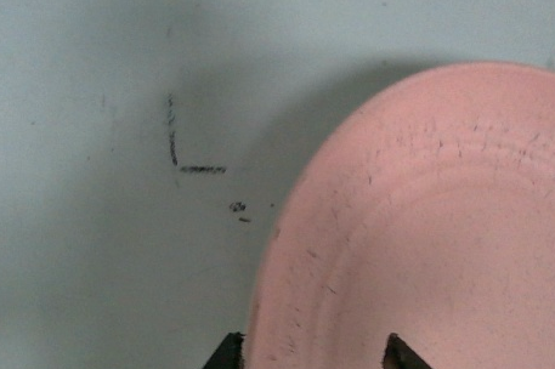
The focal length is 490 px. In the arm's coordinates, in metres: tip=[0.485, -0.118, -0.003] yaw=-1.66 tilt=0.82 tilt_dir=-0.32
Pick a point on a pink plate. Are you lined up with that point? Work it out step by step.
Pink plate: at (469, 219)
Where the gripper would land, going straight down: (252, 345)
Offset right in the image ≈ 0.090 m
Offset up in the image ≈ 0.052 m
Image right, in the arm's axes = (cos(yaw), sin(yaw)) = (cos(-1.66), sin(-1.66)) = (-0.089, -0.996)
Image up, in the arm's axes = (-sin(yaw), cos(yaw)) = (0.996, -0.089)
Move = offset right * image right + offset up * image up = 0.090 * (-0.089, -0.996) + 0.052 * (0.996, -0.089) = (0.044, -0.094) m
New position = tip + move = (0.485, -0.118) + (0.044, -0.094) = (0.529, -0.212) m
Distance to move = sqrt(0.044^2 + (-0.094)^2) = 0.104 m
Lined up (within 0.02 m)? 0.104 >= 0.02, so no
